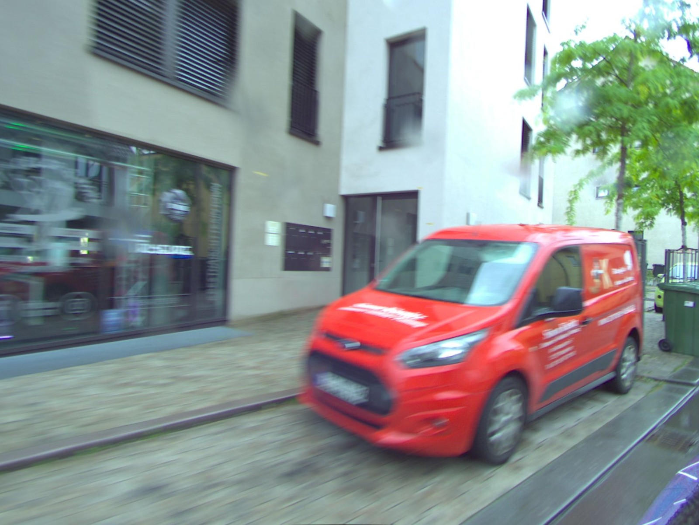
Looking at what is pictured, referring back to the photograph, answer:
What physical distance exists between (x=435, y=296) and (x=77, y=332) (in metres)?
5.24

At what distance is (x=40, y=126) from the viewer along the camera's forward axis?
5192 millimetres

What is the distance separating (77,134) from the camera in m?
5.52

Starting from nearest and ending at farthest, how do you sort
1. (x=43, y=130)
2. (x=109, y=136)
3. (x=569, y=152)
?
(x=43, y=130) → (x=109, y=136) → (x=569, y=152)

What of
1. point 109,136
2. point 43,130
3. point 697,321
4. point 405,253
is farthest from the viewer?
point 697,321

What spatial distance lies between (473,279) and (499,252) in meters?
1.30

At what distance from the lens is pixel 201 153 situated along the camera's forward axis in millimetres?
6763

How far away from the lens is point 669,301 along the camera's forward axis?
6.97m

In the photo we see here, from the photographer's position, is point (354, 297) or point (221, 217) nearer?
point (354, 297)

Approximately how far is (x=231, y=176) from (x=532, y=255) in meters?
5.33

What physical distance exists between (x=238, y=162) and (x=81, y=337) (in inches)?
139

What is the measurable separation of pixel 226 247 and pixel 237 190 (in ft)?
3.18

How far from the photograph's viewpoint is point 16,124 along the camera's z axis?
5.01 m

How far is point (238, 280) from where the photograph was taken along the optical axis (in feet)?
24.6

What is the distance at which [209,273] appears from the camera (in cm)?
838

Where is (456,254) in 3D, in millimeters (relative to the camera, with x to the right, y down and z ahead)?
(1295, -95, 5243)

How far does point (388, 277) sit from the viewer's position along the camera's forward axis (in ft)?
14.9

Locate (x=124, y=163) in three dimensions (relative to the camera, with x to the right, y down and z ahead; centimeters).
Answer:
(-317, -134, 605)

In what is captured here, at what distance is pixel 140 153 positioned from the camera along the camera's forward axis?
6405 mm

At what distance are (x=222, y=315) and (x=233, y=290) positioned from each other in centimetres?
46

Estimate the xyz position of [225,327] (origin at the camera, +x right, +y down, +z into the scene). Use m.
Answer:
(-2.05, 1.02, 7.15)

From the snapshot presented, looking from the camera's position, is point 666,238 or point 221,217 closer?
point 221,217

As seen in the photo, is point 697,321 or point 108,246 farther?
point 697,321
